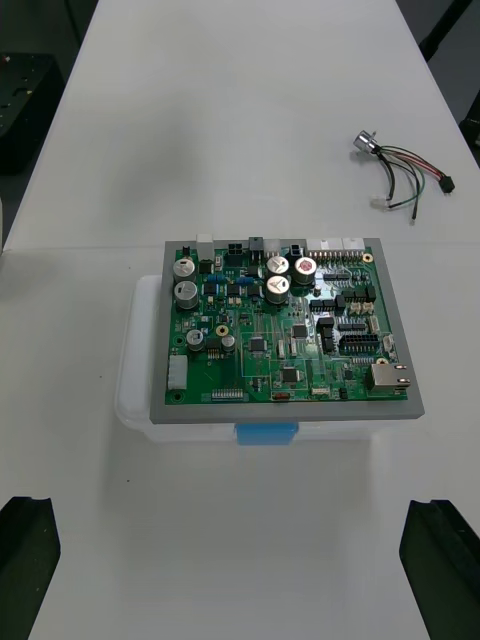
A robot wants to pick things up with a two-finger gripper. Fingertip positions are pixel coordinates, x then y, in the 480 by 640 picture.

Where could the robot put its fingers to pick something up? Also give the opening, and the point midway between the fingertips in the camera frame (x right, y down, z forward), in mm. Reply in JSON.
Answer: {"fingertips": [[162, 304], [212, 294]], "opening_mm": 40, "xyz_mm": [-37, -17, 312]}

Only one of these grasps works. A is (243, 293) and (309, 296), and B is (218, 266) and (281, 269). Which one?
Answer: A

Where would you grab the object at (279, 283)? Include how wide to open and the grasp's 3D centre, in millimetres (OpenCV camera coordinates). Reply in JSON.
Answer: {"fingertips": [[239, 289], [314, 297]], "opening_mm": 60, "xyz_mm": [34, -22, 314]}

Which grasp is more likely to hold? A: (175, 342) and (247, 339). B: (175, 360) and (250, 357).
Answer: A

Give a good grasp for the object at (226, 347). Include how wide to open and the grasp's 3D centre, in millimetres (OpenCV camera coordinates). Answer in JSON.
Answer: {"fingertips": [[178, 347], [244, 340]], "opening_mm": 49, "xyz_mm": [-17, 17, 294]}

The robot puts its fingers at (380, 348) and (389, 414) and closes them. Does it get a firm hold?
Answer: Yes

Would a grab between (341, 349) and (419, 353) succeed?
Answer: No

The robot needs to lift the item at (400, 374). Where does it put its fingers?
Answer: [[380, 354], [391, 407]]

